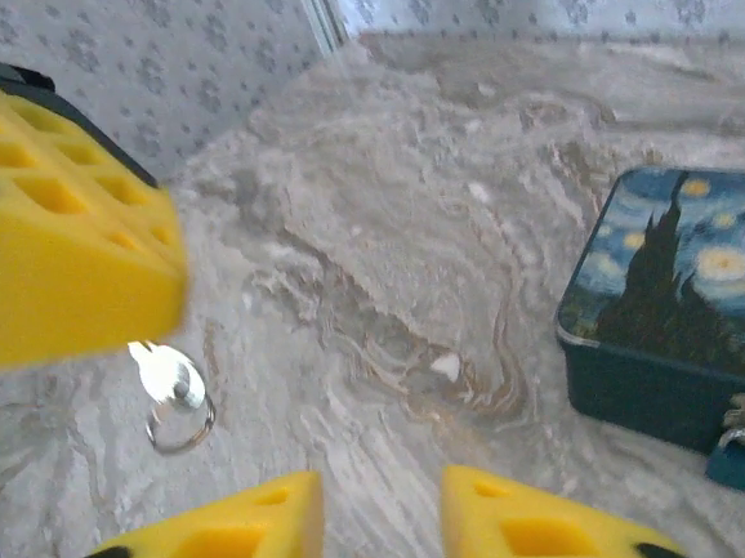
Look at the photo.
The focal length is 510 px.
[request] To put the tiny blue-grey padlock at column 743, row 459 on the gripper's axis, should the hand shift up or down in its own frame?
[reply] down
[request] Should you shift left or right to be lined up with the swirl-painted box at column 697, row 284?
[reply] right
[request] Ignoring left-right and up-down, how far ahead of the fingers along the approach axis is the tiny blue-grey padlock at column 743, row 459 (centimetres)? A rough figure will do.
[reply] 10 cm
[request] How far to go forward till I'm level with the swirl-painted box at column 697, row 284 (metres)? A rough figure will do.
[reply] 0.14 m
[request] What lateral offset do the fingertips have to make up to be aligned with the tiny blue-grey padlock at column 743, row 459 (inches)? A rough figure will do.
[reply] right 6 in
